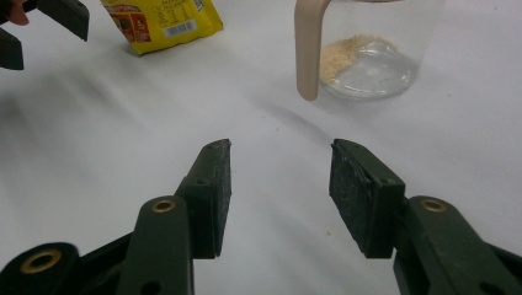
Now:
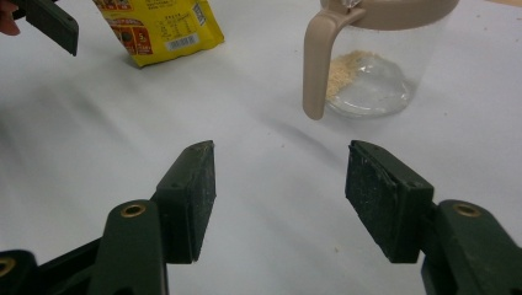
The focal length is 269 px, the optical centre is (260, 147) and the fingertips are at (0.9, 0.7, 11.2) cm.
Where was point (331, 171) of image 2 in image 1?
[327, 154]
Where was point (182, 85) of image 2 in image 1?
[180, 71]
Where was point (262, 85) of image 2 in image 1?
[260, 70]
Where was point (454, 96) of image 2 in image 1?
[459, 76]
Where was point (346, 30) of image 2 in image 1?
[338, 3]
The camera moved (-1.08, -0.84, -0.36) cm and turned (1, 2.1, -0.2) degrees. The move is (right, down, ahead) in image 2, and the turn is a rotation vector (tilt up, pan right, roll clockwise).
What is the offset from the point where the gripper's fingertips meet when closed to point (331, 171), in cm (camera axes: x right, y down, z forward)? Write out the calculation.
Match in image 1: (327, 154)
Lens distortion: small
With the camera's turn undone = (327, 154) rotated by (-1, -2.1, 0.2) degrees = (317, 159)
Disparity in x = 317 - 331 = -14 px
Pixels from centre = 317 - 260 = 57 px
Depth = (focal length × move right - pixels from centre × move ahead) / disparity = (269 × (-1.08) - 57 × (-0.36)) / (-14) = (-290.52 - (-20.52)) / (-14) = -270 / (-14) = 19.3 cm
Right of the camera = (x - centre x) × depth / focal length = (331 - 260) × 19.3 / 269 = 5.1 cm
Down from the camera = (y - centre y) × depth / focal length = (171 - 147) × 19.3 / 269 = 1.7 cm
Offset = (right, down, depth) - fingertips = (5.1, 1.7, 19.3) - (0.9, 0.7, 11.2) = (4.2, 1.0, 8.1) cm
Would the fingertips close on that exact spot? no
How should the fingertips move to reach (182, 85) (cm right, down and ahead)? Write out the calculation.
Match in image 1: (180, 71)
Lens distortion: small
With the camera's turn undone = (180, 71) rotated by (-1, -2.1, 0.2) degrees = (170, 75)
Disparity in x = 170 - 182 = -12 px
Pixels from centre = 170 - 260 = -90 px
Depth = (focal length × move right - pixels from centre × move ahead) / disparity = (269 × (-1.08) - (-90) × (-0.36)) / (-12) = (-290.52 - 32.4) / (-12) = -322.92 / (-12) = 26.9 cm
Right of the camera = (x - centre x) × depth / focal length = (182 - 260) × 26.9 / 269 = -7.8 cm
Down from the camera = (y - centre y) × depth / focal length = (85 - 147) × 26.9 / 269 = -6.2 cm
Offset = (right, down, depth) - fingertips = (-7.8, -6.2, 26.9) - (0.9, 0.7, 11.2) = (-8.7, -6.9, 15.7) cm
Would the fingertips close on that exact spot? no
